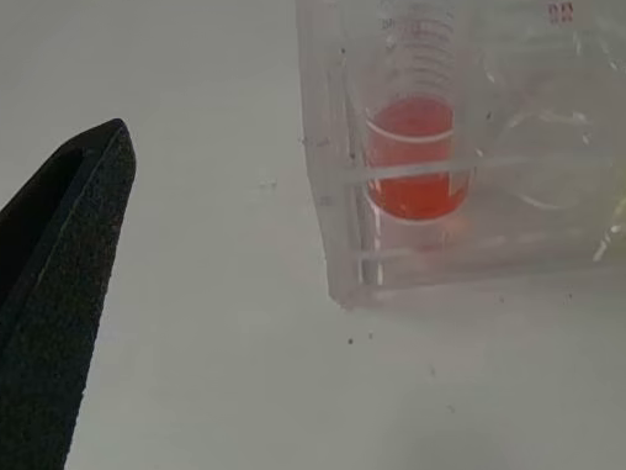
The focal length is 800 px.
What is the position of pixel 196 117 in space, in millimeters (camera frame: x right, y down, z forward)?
(-38, -40, 270)

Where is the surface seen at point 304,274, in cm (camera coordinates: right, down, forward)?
(-0.2, 1.1, 24.2)

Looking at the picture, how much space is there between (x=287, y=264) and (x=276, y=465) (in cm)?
5.8

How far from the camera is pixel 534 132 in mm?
250

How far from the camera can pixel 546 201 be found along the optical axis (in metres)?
0.240

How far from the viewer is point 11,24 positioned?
0.295m

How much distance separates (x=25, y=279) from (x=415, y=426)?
0.151m

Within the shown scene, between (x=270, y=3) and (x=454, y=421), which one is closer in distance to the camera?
(x=454, y=421)

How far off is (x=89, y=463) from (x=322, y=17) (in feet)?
0.534

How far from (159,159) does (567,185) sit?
131 millimetres

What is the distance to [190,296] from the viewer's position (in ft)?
0.797

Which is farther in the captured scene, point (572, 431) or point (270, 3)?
point (270, 3)

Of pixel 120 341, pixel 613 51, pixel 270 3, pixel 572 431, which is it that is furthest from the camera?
pixel 270 3

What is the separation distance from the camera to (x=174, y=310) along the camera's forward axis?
24.2 cm

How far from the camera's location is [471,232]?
239 mm

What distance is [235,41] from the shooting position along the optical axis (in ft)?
0.924

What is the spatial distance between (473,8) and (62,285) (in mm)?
216

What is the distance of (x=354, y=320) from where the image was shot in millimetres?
234

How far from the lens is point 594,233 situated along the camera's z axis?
0.774ft

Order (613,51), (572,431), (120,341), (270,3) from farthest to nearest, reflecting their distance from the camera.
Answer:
1. (270,3)
2. (613,51)
3. (120,341)
4. (572,431)

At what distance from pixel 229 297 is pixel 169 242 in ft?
0.089

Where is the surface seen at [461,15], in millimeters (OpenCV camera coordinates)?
(53, -78, 273)

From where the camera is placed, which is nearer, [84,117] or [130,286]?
[130,286]
